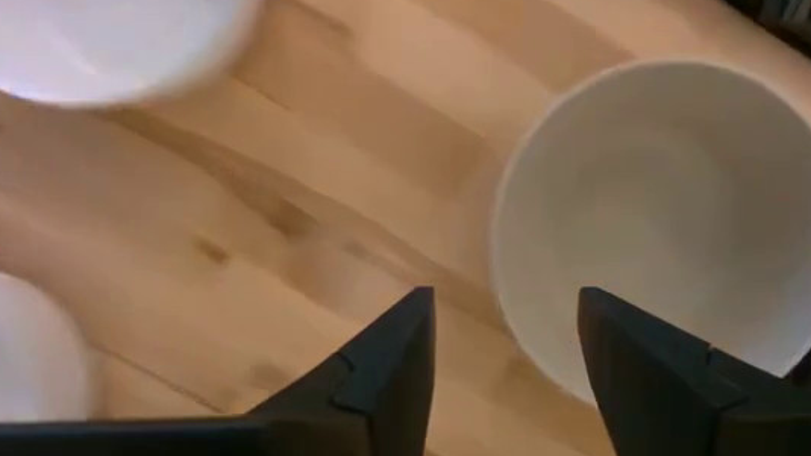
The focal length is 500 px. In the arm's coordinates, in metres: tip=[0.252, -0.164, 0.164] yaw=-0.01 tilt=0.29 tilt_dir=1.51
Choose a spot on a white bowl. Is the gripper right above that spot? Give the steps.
White bowl: pixel (667, 205)
Spot straight below the gripper: (486, 234)
Gap right in the picture ≈ 0.108 m
Gap up in the picture ≈ 0.018 m
Picture right, in the arm's axes = (cos(yaw), sin(yaw)) = (cos(-0.01), sin(-0.01)) = (1.000, -0.010)
Picture up, in the arm's axes = (-sin(yaw), cos(yaw)) = (0.010, 1.000)
Move = gap right * picture right + gap up * picture up = 0.108 * (1.000, -0.010) + 0.018 * (0.010, 1.000) = (0.108, 0.017) m
New position = tip + move = (0.252, -0.164) + (0.108, 0.017) = (0.360, -0.147) m
Length of the move = sqrt(0.108^2 + 0.017^2) = 0.109 m
Lined up (within 0.02 m)? 0.109 >= 0.02, so no
